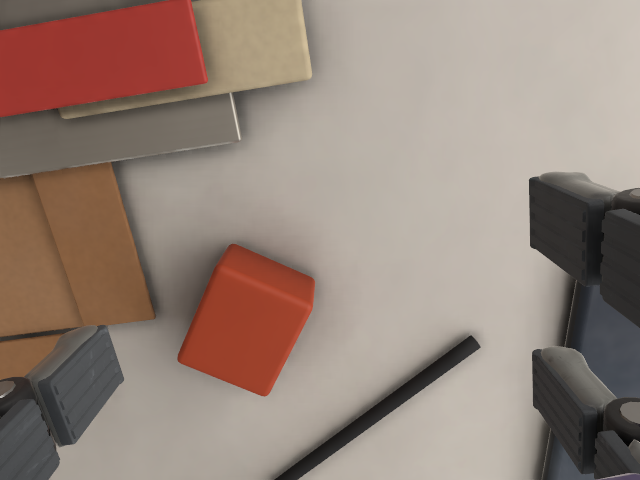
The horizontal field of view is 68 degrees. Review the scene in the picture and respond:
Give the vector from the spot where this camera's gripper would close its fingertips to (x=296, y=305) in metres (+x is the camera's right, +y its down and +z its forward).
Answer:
(-0.012, 0.010, 0.119)

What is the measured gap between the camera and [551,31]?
0.255 metres

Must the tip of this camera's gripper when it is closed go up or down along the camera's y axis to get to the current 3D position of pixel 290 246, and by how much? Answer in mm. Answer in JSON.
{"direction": "up", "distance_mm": 22}

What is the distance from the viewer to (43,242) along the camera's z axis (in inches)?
11.70

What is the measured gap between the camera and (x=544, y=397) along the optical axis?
0.140 metres

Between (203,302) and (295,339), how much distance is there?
0.185 feet

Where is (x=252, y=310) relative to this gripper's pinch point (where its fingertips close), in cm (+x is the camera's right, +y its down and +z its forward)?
(-3.7, 1.3, 12.1)

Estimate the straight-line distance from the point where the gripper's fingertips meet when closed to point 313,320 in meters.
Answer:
0.171

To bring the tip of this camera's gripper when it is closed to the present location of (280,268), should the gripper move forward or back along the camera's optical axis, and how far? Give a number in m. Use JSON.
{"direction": "forward", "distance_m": 0.146}

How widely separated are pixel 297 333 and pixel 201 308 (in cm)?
5.6

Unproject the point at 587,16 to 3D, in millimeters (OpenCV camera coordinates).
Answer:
(143, -119, 252)

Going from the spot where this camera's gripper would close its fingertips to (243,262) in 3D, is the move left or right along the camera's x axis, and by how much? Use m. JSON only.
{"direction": "left", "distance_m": 0.044}

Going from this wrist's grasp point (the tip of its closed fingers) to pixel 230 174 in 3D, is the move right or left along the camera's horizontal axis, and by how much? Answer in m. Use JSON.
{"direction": "left", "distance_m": 0.053}

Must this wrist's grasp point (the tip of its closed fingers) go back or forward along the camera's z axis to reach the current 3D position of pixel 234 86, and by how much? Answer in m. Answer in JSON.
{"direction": "forward", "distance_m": 0.104}

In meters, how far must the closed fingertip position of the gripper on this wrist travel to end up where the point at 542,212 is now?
0.071

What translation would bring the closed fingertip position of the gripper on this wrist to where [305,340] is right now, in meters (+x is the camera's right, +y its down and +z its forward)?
(-0.009, 0.041, 0.174)

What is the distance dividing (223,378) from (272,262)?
0.075m

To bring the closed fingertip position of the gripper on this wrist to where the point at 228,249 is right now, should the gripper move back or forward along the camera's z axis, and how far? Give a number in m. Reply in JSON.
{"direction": "forward", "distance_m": 0.140}

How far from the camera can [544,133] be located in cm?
27.2

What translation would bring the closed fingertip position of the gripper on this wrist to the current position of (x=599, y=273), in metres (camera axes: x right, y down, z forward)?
(0.063, -0.019, -0.040)
